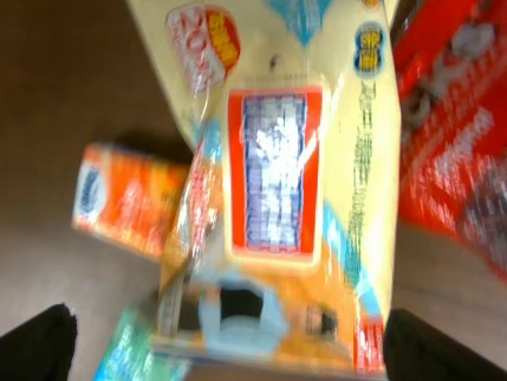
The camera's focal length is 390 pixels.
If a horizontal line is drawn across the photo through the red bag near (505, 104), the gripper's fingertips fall below it.
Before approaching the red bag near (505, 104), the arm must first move 11.0 centimetres to the right and 3.8 centimetres up.
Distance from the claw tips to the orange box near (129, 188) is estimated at 15.2 centimetres.
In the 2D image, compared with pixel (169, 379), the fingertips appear higher.
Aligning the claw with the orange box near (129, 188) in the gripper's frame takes 6.0 centimetres to the left and 2.6 centimetres down.
